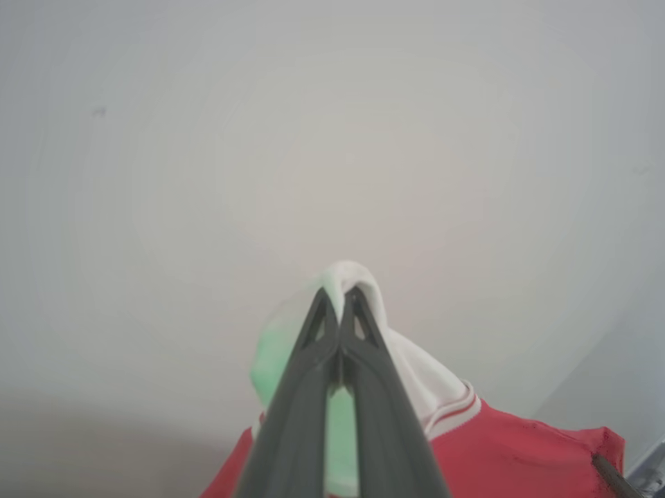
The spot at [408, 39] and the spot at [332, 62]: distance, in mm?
About 75mm.
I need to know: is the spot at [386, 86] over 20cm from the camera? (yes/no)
yes
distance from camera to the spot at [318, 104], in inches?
11.0in or so.
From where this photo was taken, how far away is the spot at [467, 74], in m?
Depth: 0.304m.
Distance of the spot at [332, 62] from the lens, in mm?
278mm.
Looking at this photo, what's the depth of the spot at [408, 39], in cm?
It's roughly 29.0cm from the lens.
